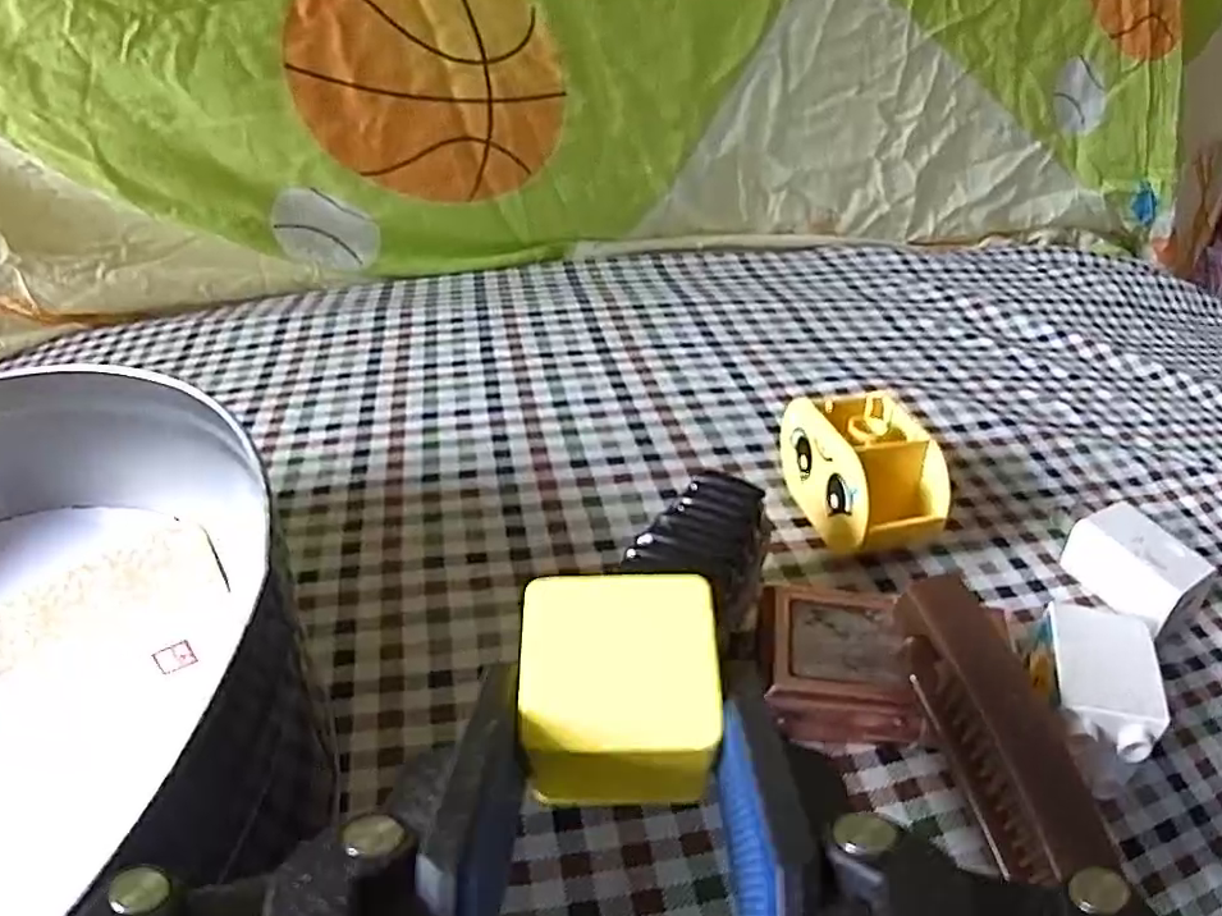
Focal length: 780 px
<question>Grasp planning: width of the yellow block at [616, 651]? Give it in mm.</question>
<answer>29 mm</answer>
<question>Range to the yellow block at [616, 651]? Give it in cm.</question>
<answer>11.3 cm</answer>
